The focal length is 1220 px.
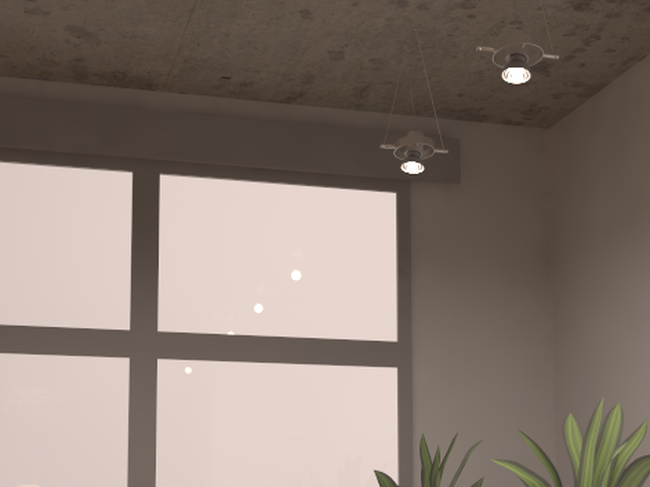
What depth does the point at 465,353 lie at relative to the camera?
4738mm

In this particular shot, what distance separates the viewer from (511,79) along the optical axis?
322cm

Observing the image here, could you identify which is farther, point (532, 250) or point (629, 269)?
point (532, 250)

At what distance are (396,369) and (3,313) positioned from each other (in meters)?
1.46

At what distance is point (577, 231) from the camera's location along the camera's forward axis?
472cm

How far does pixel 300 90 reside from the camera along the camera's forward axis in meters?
4.64

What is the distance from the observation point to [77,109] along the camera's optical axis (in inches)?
178

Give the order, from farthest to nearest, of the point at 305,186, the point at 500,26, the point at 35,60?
the point at 305,186 > the point at 35,60 > the point at 500,26

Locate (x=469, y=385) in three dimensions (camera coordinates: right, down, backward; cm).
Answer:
(56, 55, -471)

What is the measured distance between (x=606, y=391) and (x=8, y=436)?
2.14 m

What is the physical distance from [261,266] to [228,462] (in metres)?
0.75

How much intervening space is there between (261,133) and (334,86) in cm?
33

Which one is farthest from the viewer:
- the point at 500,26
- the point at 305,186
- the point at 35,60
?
the point at 305,186

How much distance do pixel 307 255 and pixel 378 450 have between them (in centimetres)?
79

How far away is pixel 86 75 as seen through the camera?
4.51 metres

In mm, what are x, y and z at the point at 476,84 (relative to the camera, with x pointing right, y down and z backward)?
(559, -575, -4578)

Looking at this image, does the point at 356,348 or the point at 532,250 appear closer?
the point at 356,348

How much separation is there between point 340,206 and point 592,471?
1.97 meters

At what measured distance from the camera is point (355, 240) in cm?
472

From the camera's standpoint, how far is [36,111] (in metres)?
4.47

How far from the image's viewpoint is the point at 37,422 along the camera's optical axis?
426cm

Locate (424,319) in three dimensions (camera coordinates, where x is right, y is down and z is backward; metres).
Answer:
(0.39, 0.30, -4.73)

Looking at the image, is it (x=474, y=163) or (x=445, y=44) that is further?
(x=474, y=163)
